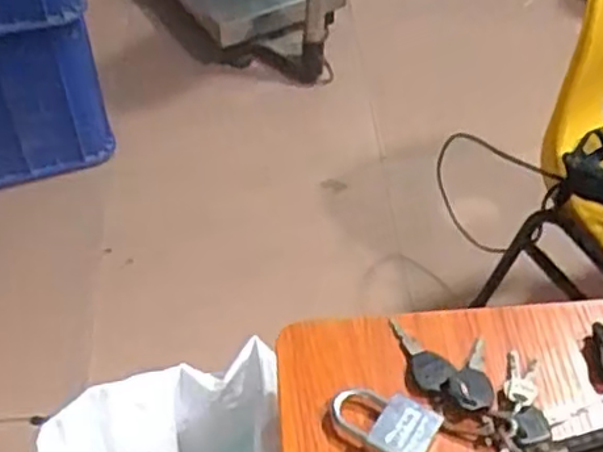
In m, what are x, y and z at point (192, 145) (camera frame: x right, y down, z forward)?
(-0.215, -0.159, 1.590)

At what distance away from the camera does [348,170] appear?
1443 millimetres

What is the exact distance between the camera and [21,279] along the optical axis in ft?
4.54

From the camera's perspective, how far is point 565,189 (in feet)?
3.22

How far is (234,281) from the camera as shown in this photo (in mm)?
1340

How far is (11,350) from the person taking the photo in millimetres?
1408

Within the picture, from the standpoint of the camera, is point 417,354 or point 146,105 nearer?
point 417,354

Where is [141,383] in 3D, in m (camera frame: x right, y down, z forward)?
(-0.107, 0.105, 0.534)

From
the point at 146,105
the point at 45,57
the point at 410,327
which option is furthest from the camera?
the point at 146,105

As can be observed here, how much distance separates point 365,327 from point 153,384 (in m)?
0.15

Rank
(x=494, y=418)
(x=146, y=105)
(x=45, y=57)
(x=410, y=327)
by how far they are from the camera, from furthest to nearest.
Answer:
1. (x=146, y=105)
2. (x=45, y=57)
3. (x=410, y=327)
4. (x=494, y=418)

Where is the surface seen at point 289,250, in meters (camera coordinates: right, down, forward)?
(-0.020, 0.042, 1.351)

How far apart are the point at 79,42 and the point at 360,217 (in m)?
0.55

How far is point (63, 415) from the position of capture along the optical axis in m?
0.52

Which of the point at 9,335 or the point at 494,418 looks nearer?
the point at 494,418

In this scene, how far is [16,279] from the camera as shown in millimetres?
1381

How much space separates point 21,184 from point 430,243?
2.349 feet

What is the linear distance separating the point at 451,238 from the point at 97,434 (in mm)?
845

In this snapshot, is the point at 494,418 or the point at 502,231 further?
the point at 502,231

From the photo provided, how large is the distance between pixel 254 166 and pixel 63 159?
0.35m

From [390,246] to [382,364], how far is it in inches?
32.54

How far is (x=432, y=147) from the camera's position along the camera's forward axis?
1.42 meters

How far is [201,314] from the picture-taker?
1.35 metres
